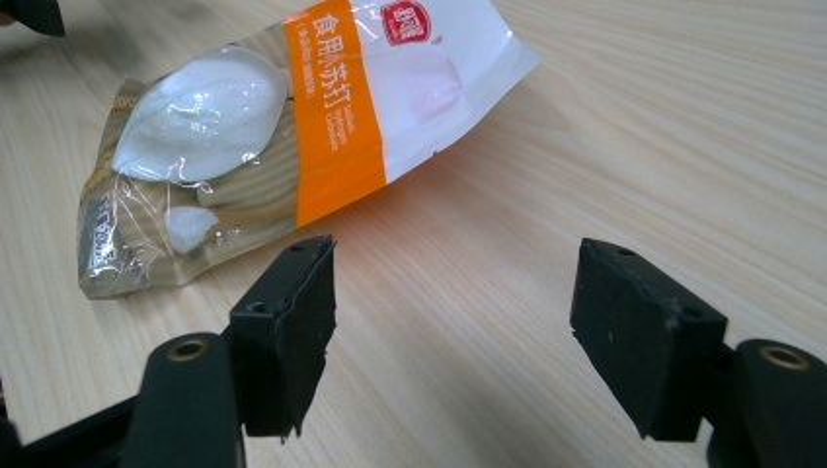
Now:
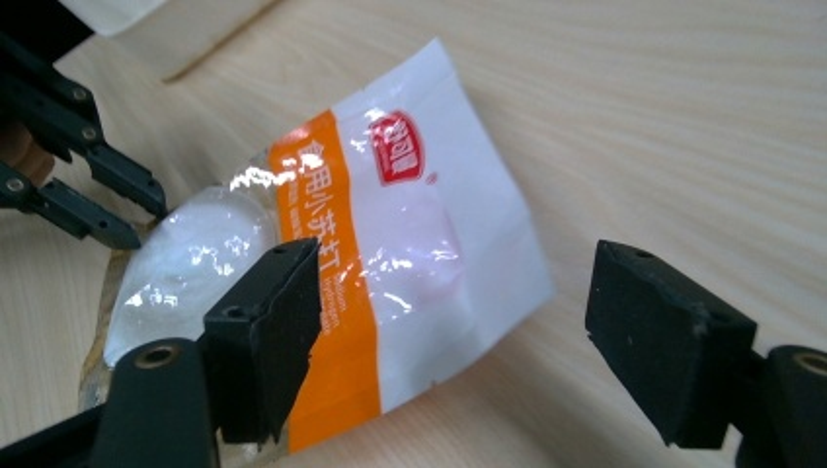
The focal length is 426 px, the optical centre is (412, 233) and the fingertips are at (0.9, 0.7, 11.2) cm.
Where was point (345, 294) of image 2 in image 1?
[354, 120]
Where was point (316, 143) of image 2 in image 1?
[331, 16]
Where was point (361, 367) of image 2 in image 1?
[367, 158]
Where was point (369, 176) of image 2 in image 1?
[379, 40]
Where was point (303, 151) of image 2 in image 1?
[318, 22]
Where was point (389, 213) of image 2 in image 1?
[397, 64]
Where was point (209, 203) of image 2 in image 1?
[222, 60]
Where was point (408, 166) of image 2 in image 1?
[416, 34]
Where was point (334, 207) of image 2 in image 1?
[346, 61]
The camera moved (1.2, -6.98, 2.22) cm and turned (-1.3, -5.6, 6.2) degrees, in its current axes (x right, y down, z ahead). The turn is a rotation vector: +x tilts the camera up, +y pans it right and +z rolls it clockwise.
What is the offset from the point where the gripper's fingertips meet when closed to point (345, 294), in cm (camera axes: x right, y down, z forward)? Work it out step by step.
Match in image 1: (354, 120)
Lens distortion: small
Corrected for the turn = (354, 120) rotated by (1.3, 5.6, -6.2) degrees = (383, 115)
Parallax in y = 115 - 294 = -179 px
Pixels from centre = 115 - 233 = -118 px
Depth = (focal length * move down - pixels from centre * move ahead) / parallax = (426 * (-6.98) - (-118) * 2.22) / (-179) = (-2973.48 - (-261.96)) / (-179) = -2711.52 / (-179) = 15.1 cm
Right of the camera = (x - centre x) * depth / focal length = (345 - 412) * 15.1 / 426 = -2.4 cm
Down from the camera = (y - centre y) * depth / focal length = (294 - 233) * 15.1 / 426 = 2.2 cm
Offset = (right, down, depth) - fingertips = (-2.4, 2.2, 15.1) - (0.9, 0.7, 11.2) = (-3.3, 1.5, 3.9) cm
Would closing now pinch that exact spot? no
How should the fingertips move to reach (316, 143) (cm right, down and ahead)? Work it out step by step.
Match in image 1: (331, 16)
Lens distortion: small
Corrected for the turn = (331, 16) rotated by (1.3, 5.6, -6.2) degrees = (349, 15)
Parallax in y = 15 - 143 = -128 px
Pixels from centre = 15 - 233 = -218 px
Depth = (focal length * move down - pixels from centre * move ahead) / parallax = (426 * (-6.98) - (-218) * 2.22) / (-128) = (-2973.48 - (-483.96)) / (-128) = -2489.52 / (-128) = 19.4 cm
Right of the camera = (x - centre x) * depth / focal length = (316 - 412) * 19.4 / 426 = -4.4 cm
Down from the camera = (y - centre y) * depth / focal length = (143 - 233) * 19.4 / 426 = -4.1 cm
Offset = (right, down, depth) - fingertips = (-4.4, -4.1, 19.4) - (0.9, 0.7, 11.2) = (-5.3, -4.8, 8.2) cm
Would closing now pinch that exact spot? no
